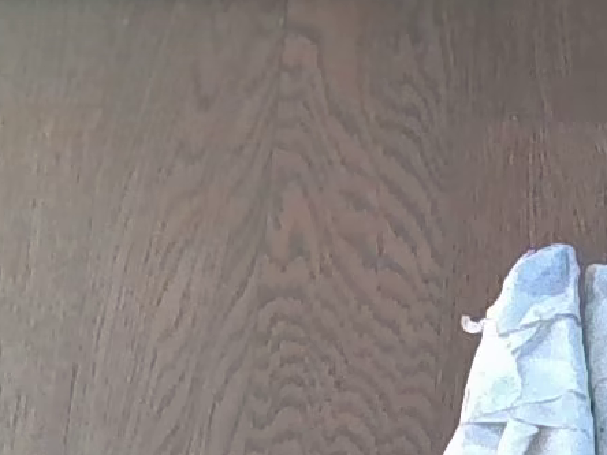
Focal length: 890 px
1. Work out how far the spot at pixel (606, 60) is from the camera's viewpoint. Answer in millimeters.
I'd say 674 mm.
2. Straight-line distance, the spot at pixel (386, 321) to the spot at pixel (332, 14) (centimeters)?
approx 25.0 cm
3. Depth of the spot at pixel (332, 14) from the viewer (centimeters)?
The spot at pixel (332, 14) sits about 73.0 cm away.
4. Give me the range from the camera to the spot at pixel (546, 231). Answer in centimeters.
64.7 cm, roughly.
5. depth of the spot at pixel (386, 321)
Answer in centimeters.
66.2 cm from the camera.
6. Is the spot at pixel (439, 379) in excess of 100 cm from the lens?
No.
